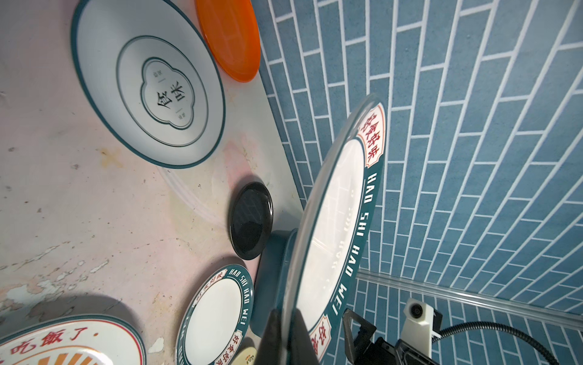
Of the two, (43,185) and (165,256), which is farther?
(165,256)

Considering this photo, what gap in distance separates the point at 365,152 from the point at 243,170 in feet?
0.937

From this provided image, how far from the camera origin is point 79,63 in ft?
0.597

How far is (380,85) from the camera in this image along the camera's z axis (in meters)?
0.395

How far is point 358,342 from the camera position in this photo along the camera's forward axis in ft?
1.062

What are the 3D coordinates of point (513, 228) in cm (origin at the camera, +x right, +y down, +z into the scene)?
(56.9, 6.4, 50.4)

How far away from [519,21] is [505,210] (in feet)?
1.226

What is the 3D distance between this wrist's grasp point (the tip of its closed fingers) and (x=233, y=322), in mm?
371

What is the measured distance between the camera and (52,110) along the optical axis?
0.175 m

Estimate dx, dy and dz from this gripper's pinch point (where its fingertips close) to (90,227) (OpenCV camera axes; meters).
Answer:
(-0.192, -0.025, 0.110)

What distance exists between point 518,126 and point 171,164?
57.5 cm

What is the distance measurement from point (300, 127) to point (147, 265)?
1.399ft

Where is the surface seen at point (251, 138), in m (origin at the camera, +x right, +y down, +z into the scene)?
(-0.068, -0.117, 0.425)

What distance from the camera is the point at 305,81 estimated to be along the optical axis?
17.44 inches

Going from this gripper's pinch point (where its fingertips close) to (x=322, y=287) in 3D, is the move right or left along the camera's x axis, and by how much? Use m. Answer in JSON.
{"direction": "right", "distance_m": 0.034}

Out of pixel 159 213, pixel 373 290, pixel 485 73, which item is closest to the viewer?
pixel 159 213

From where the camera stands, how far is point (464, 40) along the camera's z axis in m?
0.313

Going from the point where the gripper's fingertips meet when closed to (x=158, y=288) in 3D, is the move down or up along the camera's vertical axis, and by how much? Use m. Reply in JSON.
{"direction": "down", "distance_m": 0.058}

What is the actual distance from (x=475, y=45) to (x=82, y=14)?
493 mm

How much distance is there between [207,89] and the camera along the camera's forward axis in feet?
1.013

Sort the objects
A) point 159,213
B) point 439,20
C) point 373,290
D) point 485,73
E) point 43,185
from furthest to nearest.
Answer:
point 373,290, point 485,73, point 439,20, point 159,213, point 43,185

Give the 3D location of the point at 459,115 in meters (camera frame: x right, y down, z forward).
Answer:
(0.330, -0.148, 0.382)

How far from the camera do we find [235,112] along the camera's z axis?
37.7 cm

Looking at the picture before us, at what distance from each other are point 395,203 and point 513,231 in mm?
272

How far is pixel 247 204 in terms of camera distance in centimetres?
41.4

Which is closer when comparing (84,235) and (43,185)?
(43,185)

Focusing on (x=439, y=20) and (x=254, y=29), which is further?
(x=254, y=29)
